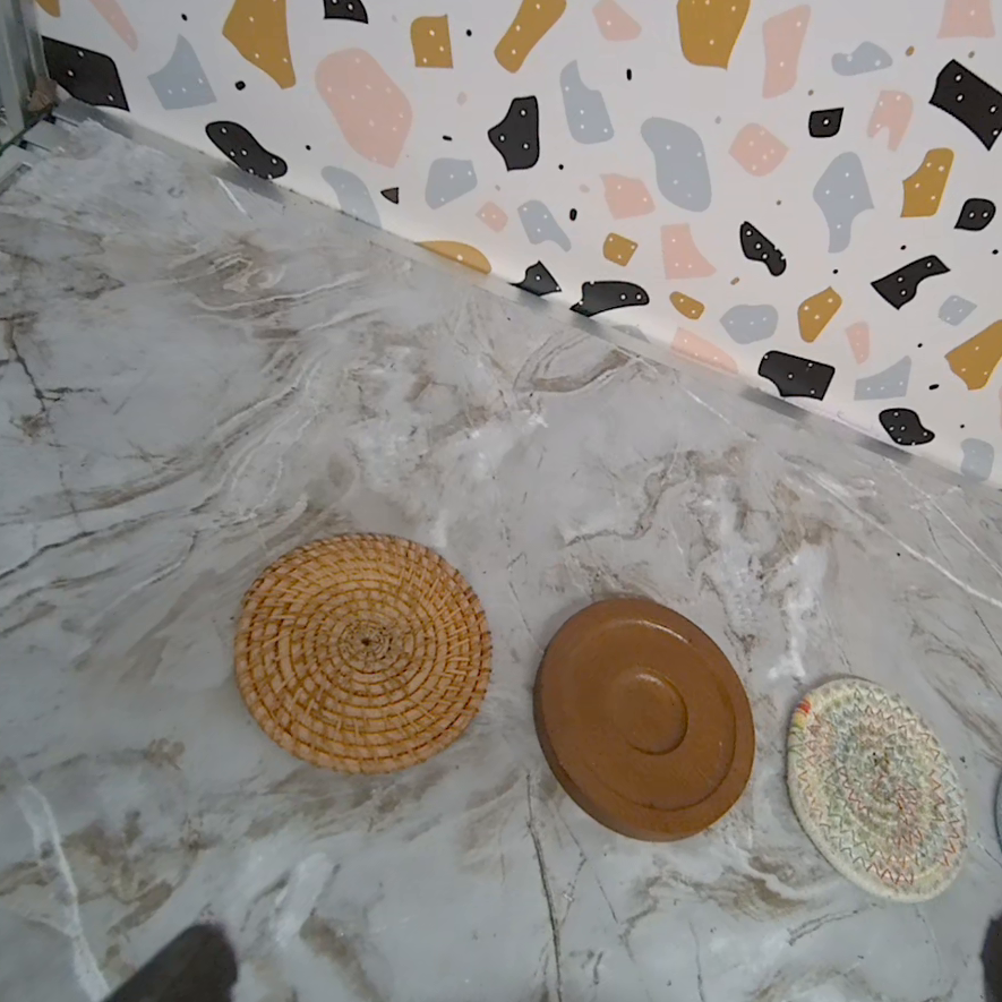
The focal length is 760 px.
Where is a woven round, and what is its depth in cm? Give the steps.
Pixel: (364, 627)
Edge pixels: (234, 653), (490, 653)
Size in the image = 490 − 234 = 256 px
Actual size ≈ 10.6 cm
Depth = focal length × actual size ÷ size in the image = 760 × 10.6 ÷ 256 = 31.5 cm
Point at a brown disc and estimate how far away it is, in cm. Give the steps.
Pixel: (643, 712)
Edge pixels: (557, 634), (729, 806)
Size in the image = √((729 − 557)² + (806 − 634)²) = 243 px
Actual size ≈ 10.7 cm
Depth = focal length × actual size ÷ size in the image = 760 × 10.7 ÷ 243 = 33.5 cm
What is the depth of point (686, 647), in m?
0.39
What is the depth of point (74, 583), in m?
0.30
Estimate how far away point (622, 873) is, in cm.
32.2
